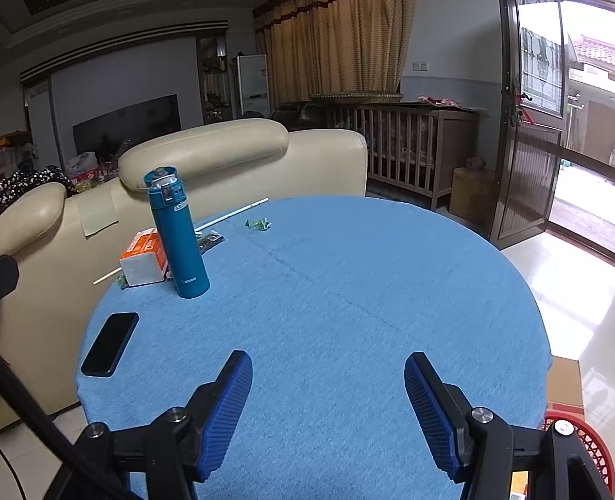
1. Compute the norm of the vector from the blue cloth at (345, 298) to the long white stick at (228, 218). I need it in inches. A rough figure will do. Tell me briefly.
It comes to 19 in.
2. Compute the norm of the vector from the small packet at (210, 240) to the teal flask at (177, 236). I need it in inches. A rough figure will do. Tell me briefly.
It comes to 9 in.
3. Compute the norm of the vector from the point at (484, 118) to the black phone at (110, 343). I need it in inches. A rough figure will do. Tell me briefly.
It comes to 109 in.
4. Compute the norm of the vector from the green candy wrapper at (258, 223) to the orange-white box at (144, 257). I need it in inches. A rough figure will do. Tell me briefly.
It comes to 12 in.
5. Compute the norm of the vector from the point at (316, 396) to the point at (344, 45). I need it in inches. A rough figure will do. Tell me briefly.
It comes to 143 in.
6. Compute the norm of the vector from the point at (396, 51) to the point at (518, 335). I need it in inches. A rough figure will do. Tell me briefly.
It comes to 120 in.
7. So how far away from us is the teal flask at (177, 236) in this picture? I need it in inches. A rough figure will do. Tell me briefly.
Close to 18 in.
